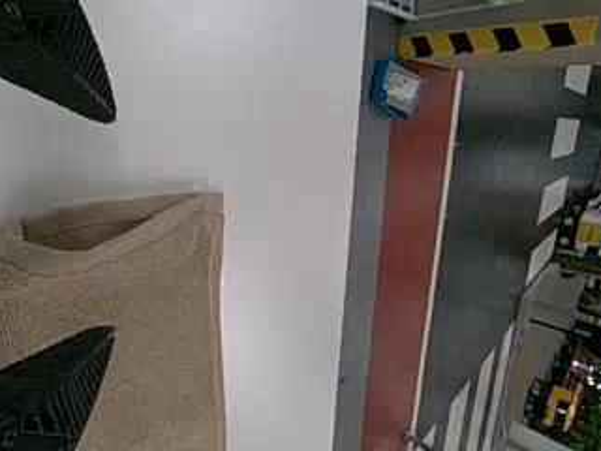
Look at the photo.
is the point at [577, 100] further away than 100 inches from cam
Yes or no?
yes
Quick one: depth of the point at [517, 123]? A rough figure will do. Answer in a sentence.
I'd say 163 inches.
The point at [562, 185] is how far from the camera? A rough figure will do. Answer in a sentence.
That's 280 inches.
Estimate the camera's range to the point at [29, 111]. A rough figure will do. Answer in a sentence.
The depth is 8 inches.
